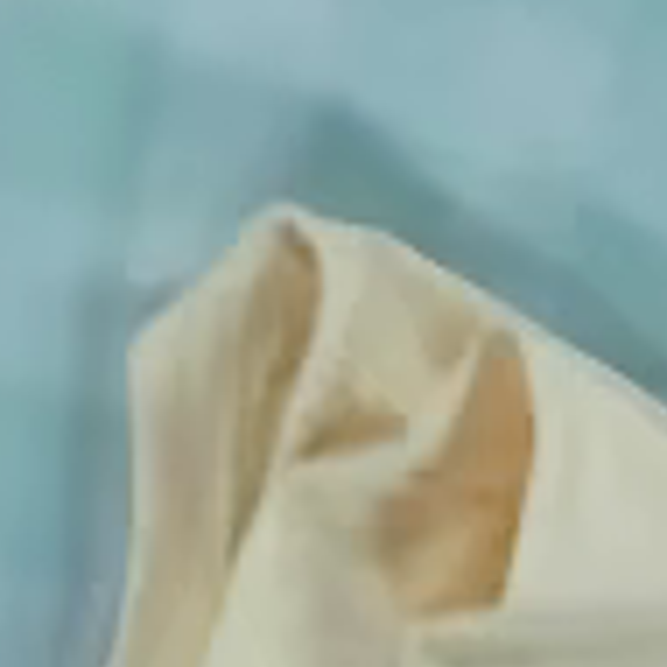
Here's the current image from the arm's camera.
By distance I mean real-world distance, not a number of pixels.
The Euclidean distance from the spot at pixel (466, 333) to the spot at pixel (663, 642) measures 110 mm.
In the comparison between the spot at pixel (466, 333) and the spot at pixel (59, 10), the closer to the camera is the spot at pixel (59, 10).
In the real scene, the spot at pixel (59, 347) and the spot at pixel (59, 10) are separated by 68 mm, point to point.
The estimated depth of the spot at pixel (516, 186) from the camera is 411 mm.
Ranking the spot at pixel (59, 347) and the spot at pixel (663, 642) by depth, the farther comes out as the spot at pixel (663, 642).
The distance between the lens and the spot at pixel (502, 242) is 411 mm.
